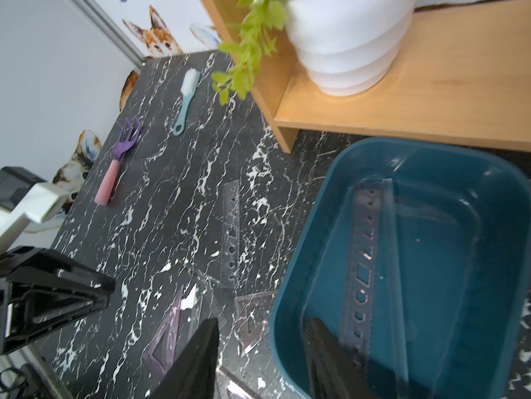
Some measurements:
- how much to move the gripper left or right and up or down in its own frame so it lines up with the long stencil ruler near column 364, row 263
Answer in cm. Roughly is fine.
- 12 centimetres right, 9 centimetres down
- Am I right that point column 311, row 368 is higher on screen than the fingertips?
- no
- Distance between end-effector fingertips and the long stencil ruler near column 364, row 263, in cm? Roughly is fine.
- approx 20 centimetres
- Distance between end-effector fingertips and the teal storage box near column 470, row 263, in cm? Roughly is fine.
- approx 24 centimetres
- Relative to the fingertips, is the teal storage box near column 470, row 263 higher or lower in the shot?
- higher
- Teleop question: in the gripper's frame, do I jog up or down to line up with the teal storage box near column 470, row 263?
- down
